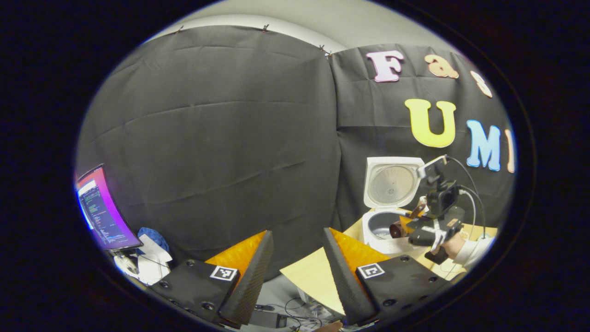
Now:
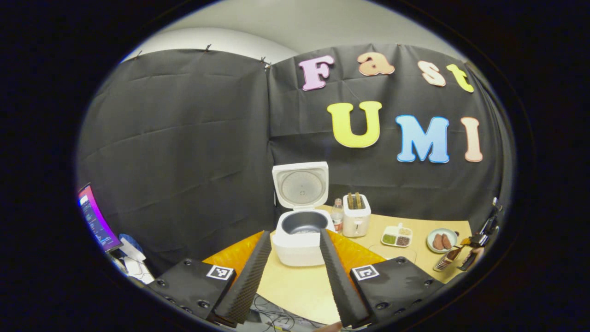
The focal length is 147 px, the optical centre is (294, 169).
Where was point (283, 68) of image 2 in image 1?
[348, 57]
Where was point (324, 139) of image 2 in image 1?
[399, 134]
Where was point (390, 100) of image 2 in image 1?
[460, 104]
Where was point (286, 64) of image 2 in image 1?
[351, 54]
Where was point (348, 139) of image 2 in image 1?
[426, 138]
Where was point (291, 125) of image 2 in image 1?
[363, 116]
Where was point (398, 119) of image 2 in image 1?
[468, 123]
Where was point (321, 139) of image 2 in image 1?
[396, 135]
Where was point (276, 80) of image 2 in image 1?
[342, 68]
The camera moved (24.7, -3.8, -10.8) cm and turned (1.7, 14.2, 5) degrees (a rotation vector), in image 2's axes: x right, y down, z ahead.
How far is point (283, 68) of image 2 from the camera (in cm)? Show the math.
In image 1: (348, 57)
Lens distortion: too large to triangulate
Depth by eye ≈ 105.2 cm
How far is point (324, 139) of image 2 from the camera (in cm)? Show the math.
In image 1: (399, 134)
Lens distortion: too large to triangulate
Depth by eye ≈ 100.9 cm
